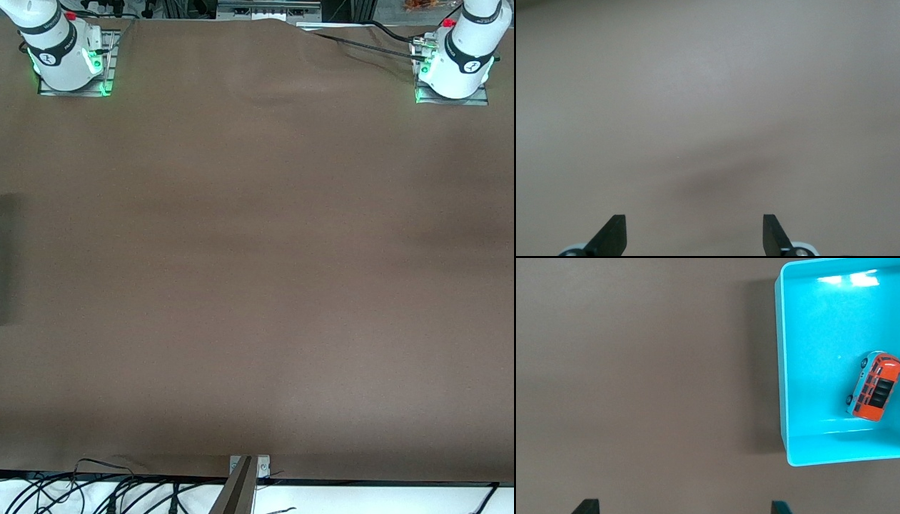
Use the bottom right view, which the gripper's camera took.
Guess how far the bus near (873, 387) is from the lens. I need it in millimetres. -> Roughly 503 millimetres.
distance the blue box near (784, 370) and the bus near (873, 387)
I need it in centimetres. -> It's about 17.6 centimetres.
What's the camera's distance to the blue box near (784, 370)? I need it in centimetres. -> That's 45.3 centimetres.
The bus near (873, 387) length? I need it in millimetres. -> Best guess, 122 millimetres.
